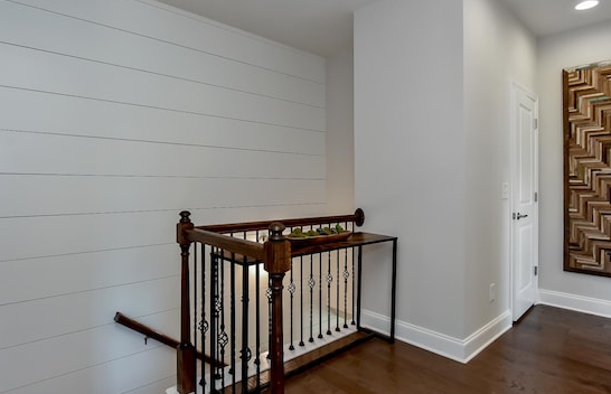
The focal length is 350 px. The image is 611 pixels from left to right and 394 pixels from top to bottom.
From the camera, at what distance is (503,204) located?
2885 millimetres

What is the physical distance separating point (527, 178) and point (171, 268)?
11.0 ft

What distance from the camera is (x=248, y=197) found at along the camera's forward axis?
3.51 meters

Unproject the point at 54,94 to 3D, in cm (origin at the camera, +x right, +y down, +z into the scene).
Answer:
(-178, -73, 237)

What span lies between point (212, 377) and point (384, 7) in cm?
291

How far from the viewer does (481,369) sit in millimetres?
2290

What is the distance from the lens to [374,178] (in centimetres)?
289

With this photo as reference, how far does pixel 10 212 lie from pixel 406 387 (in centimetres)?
273

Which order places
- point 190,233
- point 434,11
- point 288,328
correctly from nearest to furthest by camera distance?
point 190,233
point 434,11
point 288,328

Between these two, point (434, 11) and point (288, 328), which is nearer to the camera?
point (434, 11)

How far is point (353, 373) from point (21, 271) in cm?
227

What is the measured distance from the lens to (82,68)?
8.14 feet

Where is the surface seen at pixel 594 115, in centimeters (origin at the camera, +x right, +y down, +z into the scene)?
(269, -76, 331)

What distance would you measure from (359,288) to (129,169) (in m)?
2.12

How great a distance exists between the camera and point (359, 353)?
8.20 feet

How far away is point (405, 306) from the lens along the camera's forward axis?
2.69m

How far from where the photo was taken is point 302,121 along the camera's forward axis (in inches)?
158

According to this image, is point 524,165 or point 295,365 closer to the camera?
point 295,365

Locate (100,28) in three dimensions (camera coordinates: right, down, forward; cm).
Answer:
(-157, -128, 255)

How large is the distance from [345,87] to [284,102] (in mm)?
760

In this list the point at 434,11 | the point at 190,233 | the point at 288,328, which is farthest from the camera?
the point at 288,328

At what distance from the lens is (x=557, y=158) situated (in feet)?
11.7
